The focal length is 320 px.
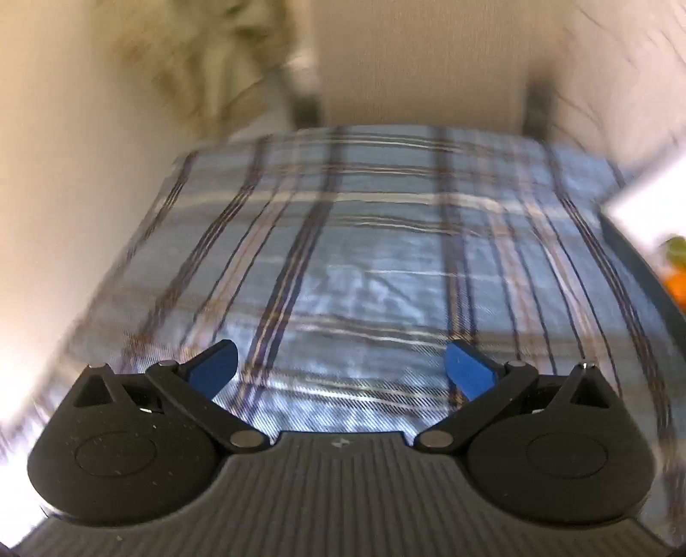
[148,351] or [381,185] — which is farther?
[381,185]

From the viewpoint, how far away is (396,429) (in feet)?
0.405

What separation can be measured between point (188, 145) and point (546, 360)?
0.432 meters

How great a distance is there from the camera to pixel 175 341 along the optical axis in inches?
6.68

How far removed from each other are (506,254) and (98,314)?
307 millimetres

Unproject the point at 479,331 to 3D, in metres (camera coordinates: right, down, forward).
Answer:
(0.072, 0.032, 0.156)

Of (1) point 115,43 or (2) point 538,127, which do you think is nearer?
(1) point 115,43

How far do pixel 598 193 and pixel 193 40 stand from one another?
0.465m

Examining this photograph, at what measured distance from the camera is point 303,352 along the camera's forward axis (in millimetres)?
159

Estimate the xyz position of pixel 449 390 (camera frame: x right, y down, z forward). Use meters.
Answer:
(0.049, 0.055, 0.134)

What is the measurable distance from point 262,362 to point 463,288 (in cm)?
12.0

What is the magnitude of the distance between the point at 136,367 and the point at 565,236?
31.1 centimetres

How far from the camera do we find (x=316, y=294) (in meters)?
0.188

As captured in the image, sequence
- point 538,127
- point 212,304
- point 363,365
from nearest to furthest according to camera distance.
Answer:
point 363,365
point 212,304
point 538,127

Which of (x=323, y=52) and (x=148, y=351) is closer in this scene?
(x=148, y=351)

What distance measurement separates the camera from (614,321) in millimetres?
142

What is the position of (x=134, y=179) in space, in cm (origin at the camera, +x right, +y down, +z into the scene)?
(-25.7, -11.2, 32.6)

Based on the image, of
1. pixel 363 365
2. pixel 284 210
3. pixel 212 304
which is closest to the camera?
pixel 363 365

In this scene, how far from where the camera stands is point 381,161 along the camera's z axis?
11.08 inches

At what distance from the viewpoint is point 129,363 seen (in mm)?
158

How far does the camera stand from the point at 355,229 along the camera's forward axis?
9.12 inches

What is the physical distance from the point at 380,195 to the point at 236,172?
153mm

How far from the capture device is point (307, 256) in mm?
214
